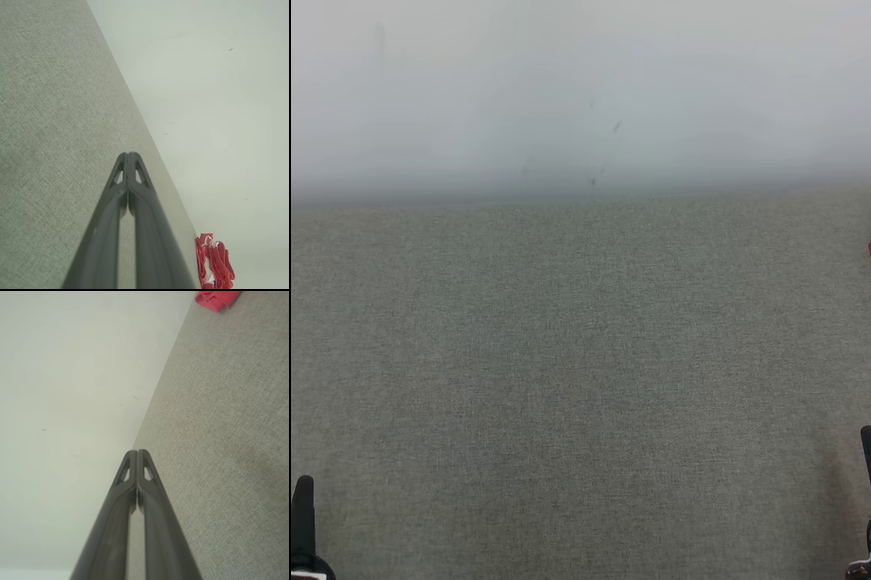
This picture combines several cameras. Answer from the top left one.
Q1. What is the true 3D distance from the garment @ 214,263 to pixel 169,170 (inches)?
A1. 13.5 inches

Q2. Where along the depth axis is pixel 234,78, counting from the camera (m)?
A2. 0.594 metres

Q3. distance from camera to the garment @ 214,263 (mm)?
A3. 569 millimetres

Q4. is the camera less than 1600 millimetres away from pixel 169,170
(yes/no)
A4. yes

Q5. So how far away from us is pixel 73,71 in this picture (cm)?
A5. 24.2 centimetres

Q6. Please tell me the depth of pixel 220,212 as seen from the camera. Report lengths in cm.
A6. 89.5 centimetres

